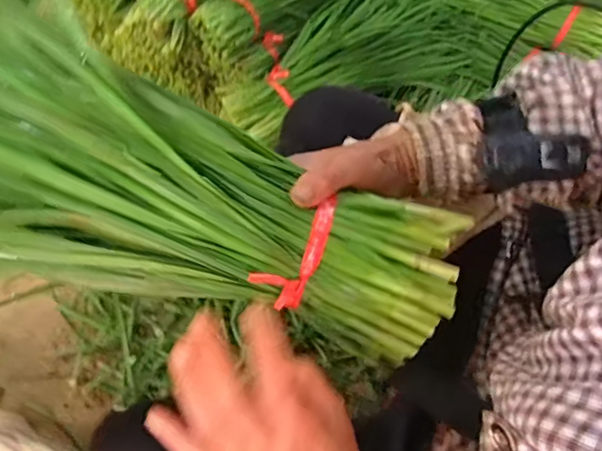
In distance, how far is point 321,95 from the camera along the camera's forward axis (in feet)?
1.777

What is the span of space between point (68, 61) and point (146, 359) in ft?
2.142

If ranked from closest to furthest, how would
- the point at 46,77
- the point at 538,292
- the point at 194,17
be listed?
the point at 46,77
the point at 538,292
the point at 194,17

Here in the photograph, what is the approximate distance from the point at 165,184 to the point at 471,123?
0.722 feet

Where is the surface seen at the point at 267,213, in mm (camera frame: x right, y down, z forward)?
(-22, -8, 350)

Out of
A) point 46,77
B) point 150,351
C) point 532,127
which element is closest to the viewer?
point 46,77

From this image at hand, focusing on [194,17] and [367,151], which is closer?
[367,151]

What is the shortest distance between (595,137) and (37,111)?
1.227 feet

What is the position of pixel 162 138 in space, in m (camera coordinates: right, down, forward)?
(-0.088, -0.055, 0.340)

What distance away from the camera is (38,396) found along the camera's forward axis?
88.0 centimetres

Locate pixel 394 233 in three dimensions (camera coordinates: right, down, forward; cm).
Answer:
(6.1, 0.5, 36.7)

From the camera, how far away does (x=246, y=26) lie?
81.8 cm

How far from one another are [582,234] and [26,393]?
33.34 inches

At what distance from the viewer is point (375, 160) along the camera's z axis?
15.49 inches

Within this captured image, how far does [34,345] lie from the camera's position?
2.975ft

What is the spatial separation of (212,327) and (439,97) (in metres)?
0.733

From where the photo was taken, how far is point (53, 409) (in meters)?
0.873

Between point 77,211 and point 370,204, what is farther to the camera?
point 370,204

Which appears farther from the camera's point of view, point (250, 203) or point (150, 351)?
point (150, 351)

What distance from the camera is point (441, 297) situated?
361mm

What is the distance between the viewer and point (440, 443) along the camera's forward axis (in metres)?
0.439

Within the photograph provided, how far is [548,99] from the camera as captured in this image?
40.7 cm

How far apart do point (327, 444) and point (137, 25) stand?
65.3 cm
